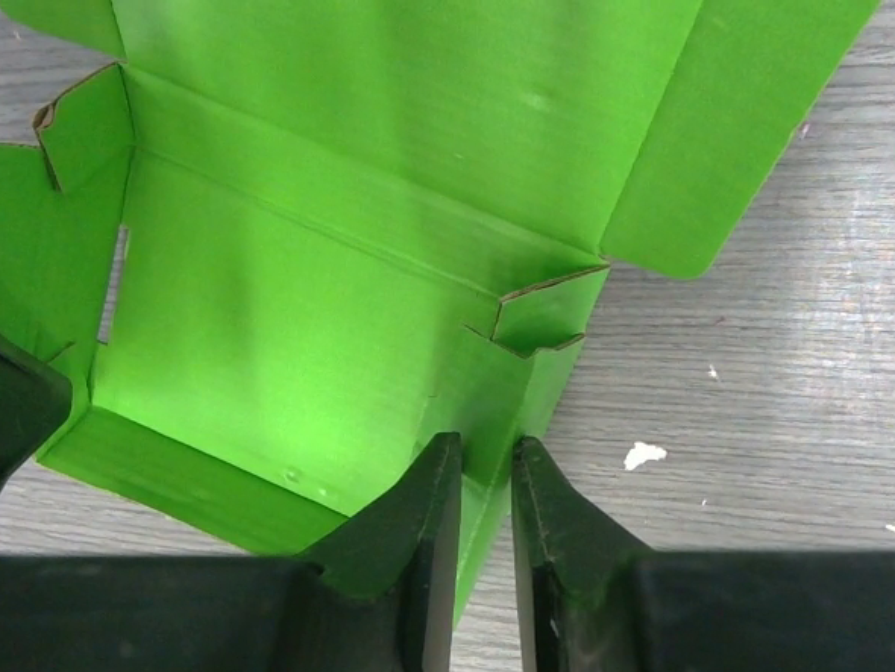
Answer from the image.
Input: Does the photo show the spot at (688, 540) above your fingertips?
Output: No.
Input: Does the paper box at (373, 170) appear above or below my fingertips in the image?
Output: Above.
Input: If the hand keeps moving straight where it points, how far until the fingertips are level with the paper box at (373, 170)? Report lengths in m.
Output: 0.038 m.
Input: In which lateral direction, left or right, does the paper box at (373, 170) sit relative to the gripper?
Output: Left.
